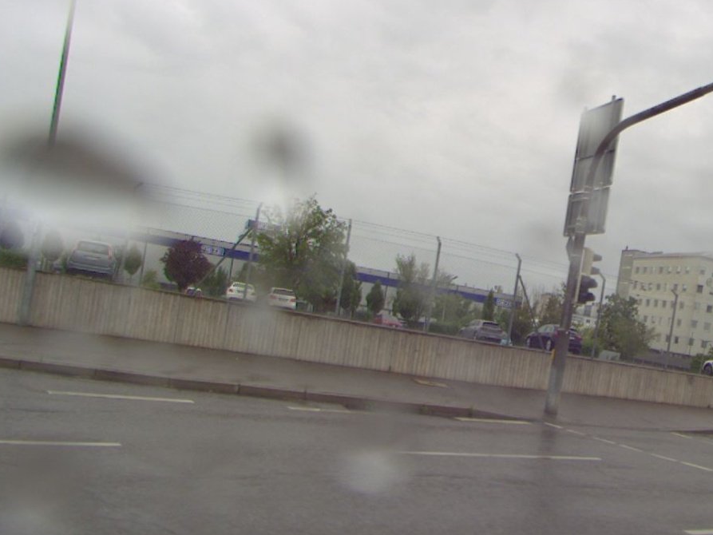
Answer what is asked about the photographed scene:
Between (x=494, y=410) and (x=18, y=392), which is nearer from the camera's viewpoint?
(x=18, y=392)

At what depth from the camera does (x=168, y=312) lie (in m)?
17.4

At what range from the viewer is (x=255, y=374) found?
47.4 ft

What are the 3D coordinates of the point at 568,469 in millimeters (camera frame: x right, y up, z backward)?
(2538, -2338, -9115)

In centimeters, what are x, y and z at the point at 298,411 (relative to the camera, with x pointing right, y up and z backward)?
(-78, -197, -1145)

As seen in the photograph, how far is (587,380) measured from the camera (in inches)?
731

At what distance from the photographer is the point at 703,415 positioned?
59.4 ft

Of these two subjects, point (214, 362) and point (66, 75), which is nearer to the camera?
point (214, 362)

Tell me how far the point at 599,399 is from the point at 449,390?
15.1ft

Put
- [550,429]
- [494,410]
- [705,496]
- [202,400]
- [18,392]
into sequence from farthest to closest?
[494,410] → [550,429] → [202,400] → [18,392] → [705,496]

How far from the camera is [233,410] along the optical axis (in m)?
11.0

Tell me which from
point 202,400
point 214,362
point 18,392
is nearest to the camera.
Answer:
point 18,392

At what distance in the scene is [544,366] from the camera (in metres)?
18.1

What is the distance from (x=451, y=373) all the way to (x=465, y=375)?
351mm

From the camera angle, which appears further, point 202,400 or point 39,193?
point 39,193

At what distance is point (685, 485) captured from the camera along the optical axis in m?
8.72

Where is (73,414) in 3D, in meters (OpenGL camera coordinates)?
(-2.98, -1.55, -9.30)

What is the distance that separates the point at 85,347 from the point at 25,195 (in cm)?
428

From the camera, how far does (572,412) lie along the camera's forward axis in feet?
51.9

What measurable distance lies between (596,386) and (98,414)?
12.7m

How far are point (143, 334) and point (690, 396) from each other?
13525mm

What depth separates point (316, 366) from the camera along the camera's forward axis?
16.7 metres

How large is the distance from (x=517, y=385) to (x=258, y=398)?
7386mm
